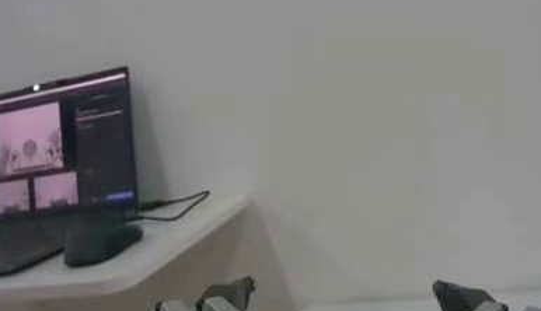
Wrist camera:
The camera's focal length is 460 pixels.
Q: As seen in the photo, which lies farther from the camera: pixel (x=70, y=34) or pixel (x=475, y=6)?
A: pixel (x=70, y=34)
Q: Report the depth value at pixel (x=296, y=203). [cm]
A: 78.2 cm
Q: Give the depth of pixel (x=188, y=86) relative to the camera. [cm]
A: 82.6 cm
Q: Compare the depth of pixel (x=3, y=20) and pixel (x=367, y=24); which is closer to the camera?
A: pixel (x=367, y=24)
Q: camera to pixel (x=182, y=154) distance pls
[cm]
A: 84.8 cm
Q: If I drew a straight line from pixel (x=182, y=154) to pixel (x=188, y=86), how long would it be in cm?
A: 12.1 cm
